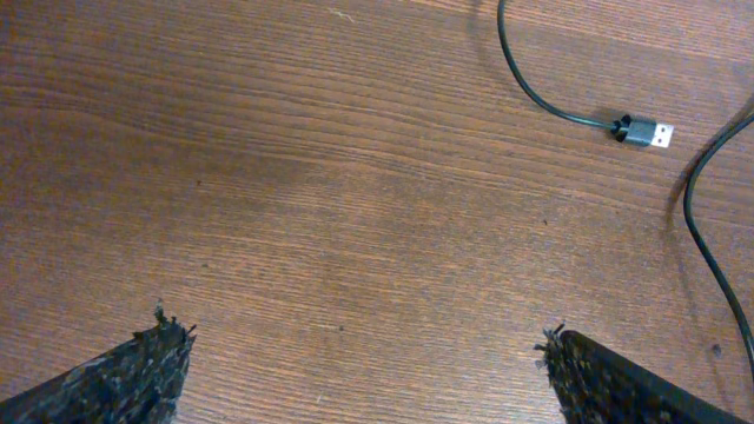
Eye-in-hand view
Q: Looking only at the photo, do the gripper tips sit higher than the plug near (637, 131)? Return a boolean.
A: false
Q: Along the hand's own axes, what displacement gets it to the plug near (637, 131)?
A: 14.4cm to the right, then 2.1cm up, then 13.7cm forward
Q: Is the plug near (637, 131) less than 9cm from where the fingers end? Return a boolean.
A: false
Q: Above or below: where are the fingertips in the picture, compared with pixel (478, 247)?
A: below
